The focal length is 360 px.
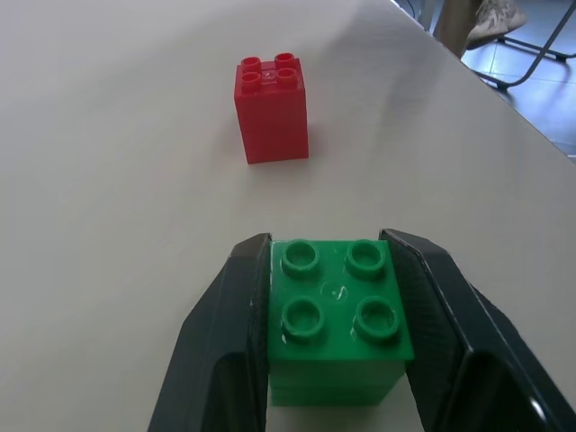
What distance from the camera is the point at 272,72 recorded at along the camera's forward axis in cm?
16.5

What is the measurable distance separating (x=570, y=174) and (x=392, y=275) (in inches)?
5.16

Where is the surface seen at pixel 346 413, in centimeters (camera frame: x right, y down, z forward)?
(1.6, 5.2, 9.4)

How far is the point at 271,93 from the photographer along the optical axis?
15.2cm

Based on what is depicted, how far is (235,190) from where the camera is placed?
6.43 inches

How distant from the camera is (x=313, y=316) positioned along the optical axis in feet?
0.255

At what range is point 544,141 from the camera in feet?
0.585

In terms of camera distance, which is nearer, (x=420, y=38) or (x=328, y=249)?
(x=328, y=249)

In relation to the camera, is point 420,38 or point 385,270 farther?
point 420,38

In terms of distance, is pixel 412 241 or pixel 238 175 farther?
pixel 238 175

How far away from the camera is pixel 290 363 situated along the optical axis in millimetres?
73

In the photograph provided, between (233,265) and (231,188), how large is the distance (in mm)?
92

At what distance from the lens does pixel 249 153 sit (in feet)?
0.571

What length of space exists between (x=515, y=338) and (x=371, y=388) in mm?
39

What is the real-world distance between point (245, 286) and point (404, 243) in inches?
1.52

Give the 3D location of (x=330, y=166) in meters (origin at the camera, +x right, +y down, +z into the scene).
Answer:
(0.020, -0.024, 0.170)

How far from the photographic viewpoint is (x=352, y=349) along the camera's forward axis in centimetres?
7.3

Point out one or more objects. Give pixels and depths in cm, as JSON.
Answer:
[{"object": "green cube", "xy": [340, 314], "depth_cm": 7.8}]
